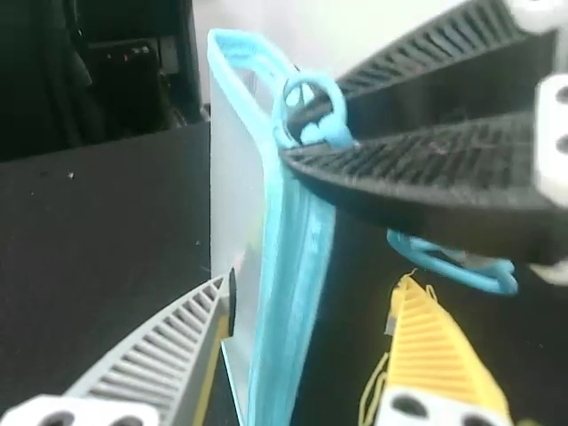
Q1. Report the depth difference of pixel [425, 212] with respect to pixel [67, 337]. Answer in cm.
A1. -22.6

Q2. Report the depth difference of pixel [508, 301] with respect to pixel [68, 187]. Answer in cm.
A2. -11.9

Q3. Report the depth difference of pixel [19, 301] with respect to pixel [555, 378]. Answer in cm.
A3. 5.1

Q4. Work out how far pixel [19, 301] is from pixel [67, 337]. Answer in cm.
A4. 6.7

